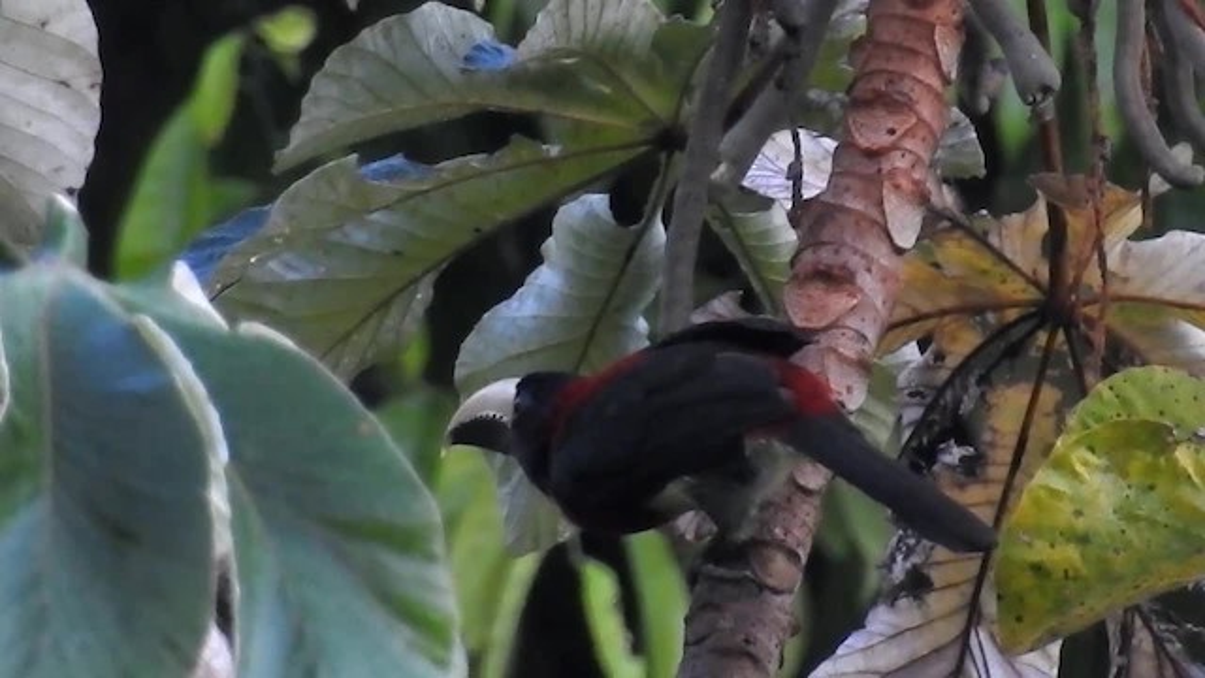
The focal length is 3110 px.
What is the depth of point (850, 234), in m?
1.965
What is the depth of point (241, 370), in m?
1.557
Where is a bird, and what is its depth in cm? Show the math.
Pixel: (697, 437)
Edges: (456, 411), (995, 532)
Size in the image = sqrt((995 - 456)**2 + (532 - 411)**2) = 552 px
Actual size ~ 36.0 cm
Depth = focal length * actual size / size in the image = 3110 * 36.0 / 552 = 202.8 cm
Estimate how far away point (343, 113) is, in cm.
223.5
